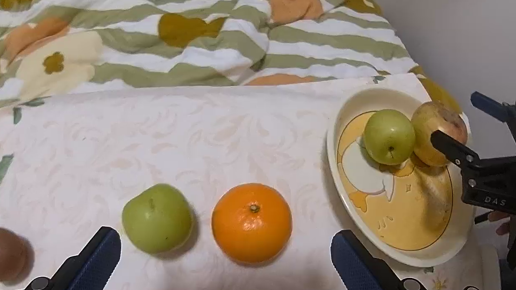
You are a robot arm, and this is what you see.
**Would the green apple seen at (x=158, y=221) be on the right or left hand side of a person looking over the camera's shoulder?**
Left

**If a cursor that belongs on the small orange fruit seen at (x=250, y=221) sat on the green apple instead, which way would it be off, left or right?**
Left

